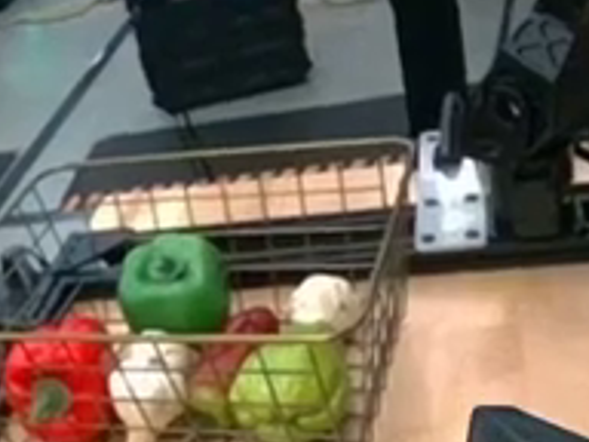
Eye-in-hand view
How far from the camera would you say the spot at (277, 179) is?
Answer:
roughly 924 millimetres
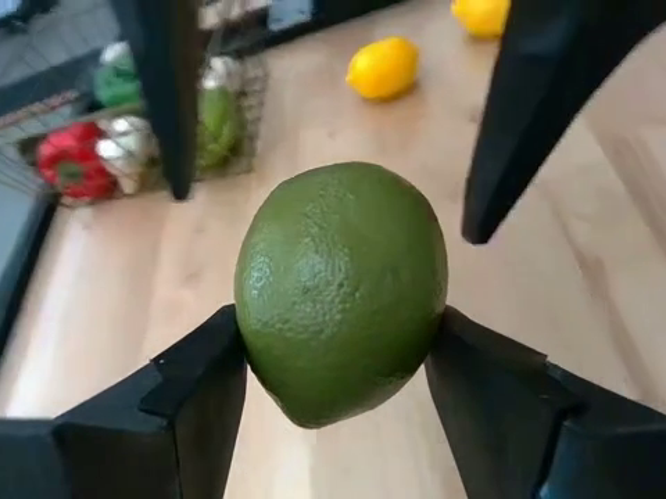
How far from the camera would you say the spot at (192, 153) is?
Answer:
roughly 120 millimetres
